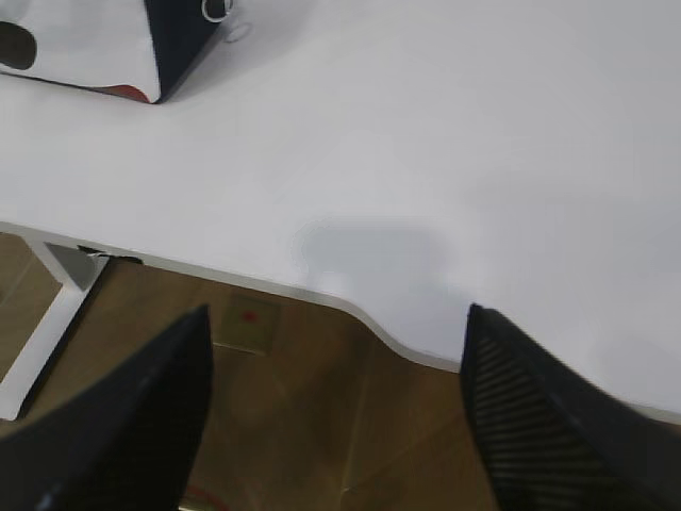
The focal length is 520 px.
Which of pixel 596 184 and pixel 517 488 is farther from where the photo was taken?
pixel 596 184

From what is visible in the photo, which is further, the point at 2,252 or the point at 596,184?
the point at 2,252

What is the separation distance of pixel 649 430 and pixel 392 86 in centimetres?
41.6

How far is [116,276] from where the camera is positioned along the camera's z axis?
53.07 inches

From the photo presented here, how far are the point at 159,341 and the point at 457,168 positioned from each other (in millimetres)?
337

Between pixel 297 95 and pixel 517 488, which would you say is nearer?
pixel 517 488

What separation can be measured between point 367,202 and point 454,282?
88 mm

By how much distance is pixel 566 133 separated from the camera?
1.402 ft

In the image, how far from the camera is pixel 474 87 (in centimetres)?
45.8

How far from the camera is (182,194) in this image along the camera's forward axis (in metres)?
0.388

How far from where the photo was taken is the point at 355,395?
1.186 m

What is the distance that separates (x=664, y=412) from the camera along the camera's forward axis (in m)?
0.306

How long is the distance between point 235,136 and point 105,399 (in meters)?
0.360

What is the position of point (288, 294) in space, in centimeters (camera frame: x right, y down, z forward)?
(-3.7, 4.0, 35.7)

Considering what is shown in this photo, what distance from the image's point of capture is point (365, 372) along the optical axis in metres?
1.216

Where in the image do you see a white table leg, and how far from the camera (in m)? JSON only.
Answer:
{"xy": [53, 309], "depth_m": 1.255}

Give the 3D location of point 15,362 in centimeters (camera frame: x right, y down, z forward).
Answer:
(-73.7, 28.5, 118.5)

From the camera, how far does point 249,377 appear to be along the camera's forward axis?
47.47 inches
